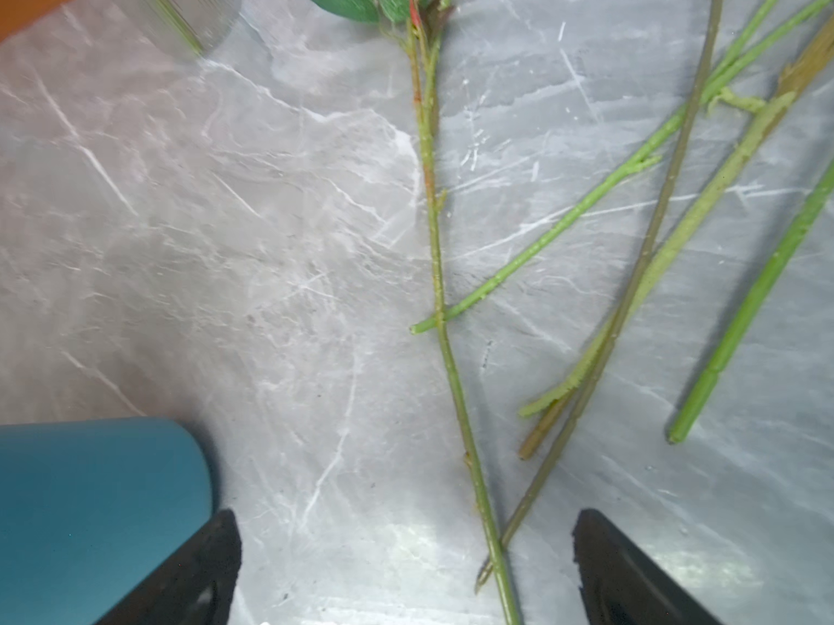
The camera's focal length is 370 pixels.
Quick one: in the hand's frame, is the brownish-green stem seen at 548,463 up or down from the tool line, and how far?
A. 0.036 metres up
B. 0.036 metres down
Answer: B
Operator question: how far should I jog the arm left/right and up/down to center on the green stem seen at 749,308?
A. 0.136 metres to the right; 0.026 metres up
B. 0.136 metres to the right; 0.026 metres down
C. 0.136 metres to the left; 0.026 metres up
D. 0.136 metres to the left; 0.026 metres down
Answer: A
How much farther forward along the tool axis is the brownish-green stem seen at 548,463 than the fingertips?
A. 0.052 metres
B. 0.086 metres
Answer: A
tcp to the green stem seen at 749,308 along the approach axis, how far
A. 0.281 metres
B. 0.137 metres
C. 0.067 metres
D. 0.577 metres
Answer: C
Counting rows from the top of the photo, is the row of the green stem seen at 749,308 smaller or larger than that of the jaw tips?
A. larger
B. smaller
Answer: B
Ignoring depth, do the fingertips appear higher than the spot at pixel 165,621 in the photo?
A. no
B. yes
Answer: B
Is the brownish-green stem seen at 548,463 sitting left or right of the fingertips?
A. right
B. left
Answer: A
